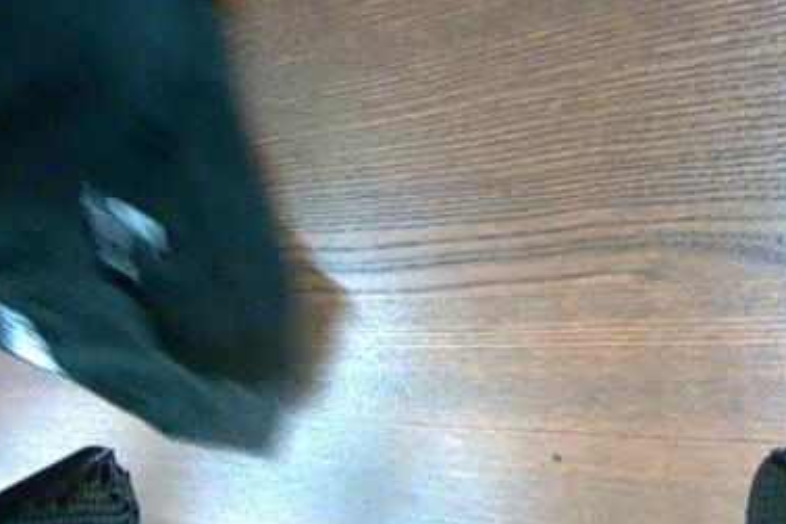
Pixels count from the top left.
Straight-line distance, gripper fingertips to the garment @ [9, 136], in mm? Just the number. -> 265
